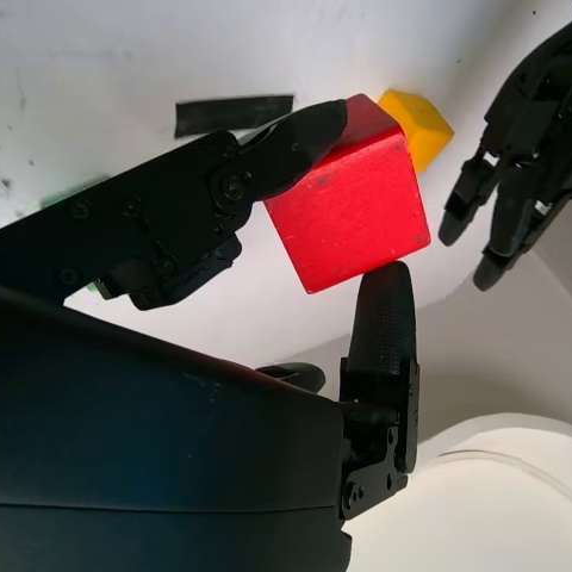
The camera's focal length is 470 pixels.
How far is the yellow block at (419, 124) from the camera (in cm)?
37.2
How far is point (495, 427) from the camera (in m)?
0.986
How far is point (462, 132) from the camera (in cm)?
48.1
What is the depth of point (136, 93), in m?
0.266
